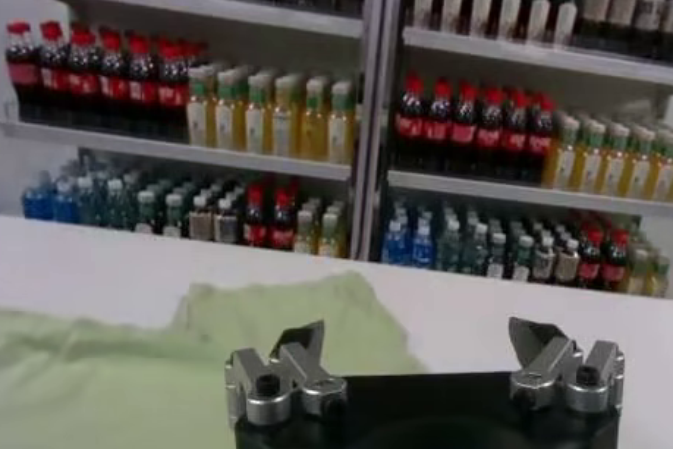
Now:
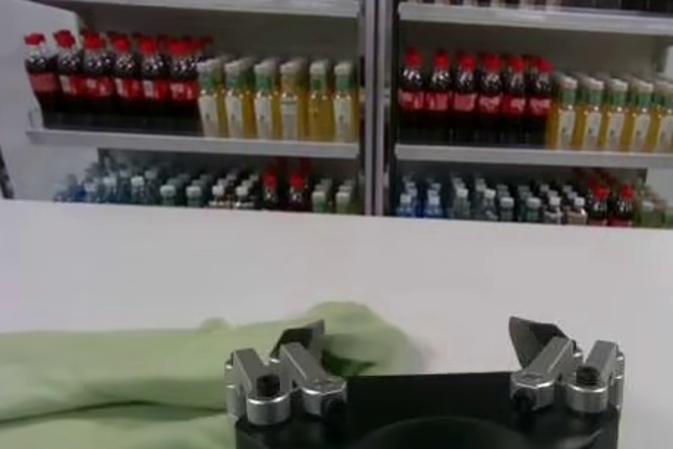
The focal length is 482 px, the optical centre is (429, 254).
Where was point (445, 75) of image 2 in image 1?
[445, 104]
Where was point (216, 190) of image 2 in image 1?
[198, 200]
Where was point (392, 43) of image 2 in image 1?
[393, 66]
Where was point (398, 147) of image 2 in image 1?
[391, 173]
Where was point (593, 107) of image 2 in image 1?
[593, 150]
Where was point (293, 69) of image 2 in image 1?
[290, 84]
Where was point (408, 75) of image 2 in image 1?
[407, 101]
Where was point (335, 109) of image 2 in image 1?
[329, 129]
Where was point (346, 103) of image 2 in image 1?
[342, 124]
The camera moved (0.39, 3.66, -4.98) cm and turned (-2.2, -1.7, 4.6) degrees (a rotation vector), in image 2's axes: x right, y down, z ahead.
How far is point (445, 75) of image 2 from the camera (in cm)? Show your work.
In image 1: (445, 104)
Lens distortion: small
Without the rotation = (445, 104) rotated by (2.2, 1.7, -4.6) degrees = (447, 82)
Parallax in y = 82 − 75 = 7 px, too small to triangulate
Estimated depth ≈ 129.4 cm
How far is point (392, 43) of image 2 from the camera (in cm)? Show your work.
In image 1: (393, 66)
Lens distortion: small
Without the rotation = (393, 66) rotated by (2.2, 1.7, -4.6) degrees = (391, 48)
Parallax in y = 48 − 43 = 5 px, too small to triangulate
Estimated depth ≈ 118.9 cm
